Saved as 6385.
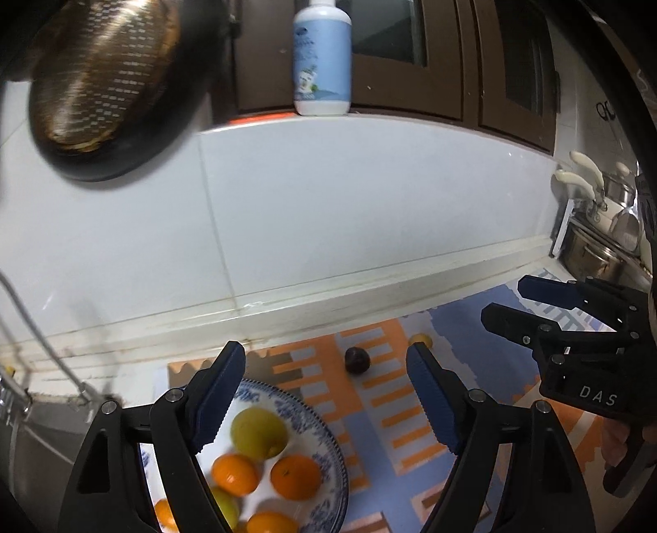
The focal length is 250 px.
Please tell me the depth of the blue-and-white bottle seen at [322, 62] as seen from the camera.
The blue-and-white bottle seen at [322, 62] lies at roughly 17.3 cm from the camera.

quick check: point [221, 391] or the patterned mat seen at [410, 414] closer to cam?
Out of point [221, 391] and the patterned mat seen at [410, 414], closest to the camera is point [221, 391].

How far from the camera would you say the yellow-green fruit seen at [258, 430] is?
The yellow-green fruit seen at [258, 430] has a depth from the camera of 16.5 cm.

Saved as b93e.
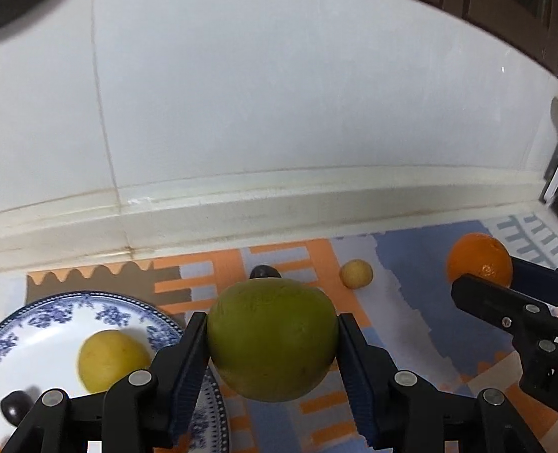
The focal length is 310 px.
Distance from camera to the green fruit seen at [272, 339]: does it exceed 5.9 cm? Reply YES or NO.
YES

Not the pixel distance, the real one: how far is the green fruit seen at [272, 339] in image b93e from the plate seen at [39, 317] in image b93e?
A string stretched from the green fruit seen at [272, 339] in image b93e to the plate seen at [39, 317] in image b93e would measure 21.7 cm.

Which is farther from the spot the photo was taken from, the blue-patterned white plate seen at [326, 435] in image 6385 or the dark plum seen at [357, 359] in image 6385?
Of the two, the blue-patterned white plate seen at [326, 435] in image 6385 and the dark plum seen at [357, 359] in image 6385, the farther is the dark plum.

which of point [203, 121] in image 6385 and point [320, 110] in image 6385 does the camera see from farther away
Out of point [203, 121] in image 6385 and point [320, 110] in image 6385, the one further from the camera is point [320, 110] in image 6385.

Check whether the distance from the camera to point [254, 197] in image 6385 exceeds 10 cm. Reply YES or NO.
YES

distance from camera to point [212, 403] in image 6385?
The camera is separated from point [212, 403] in image 6385 by 7.5 cm.

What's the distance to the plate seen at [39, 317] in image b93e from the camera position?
Measured from the camera, the plate seen at [39, 317] in image b93e is 18.6 cm away.

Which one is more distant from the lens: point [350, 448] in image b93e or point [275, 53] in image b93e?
Between point [350, 448] in image b93e and point [275, 53] in image b93e, the object deeper in the scene is point [275, 53] in image b93e.

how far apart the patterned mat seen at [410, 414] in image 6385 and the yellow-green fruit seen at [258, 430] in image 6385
Taking depth into account, the patterned mat seen at [410, 414] in image 6385 and the yellow-green fruit seen at [258, 430] in image 6385 are 14.5 cm apart.

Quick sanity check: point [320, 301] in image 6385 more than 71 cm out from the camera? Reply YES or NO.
NO

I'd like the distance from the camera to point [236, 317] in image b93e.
The distance between the lens and point [236, 317] in image b93e is 9.3 cm.

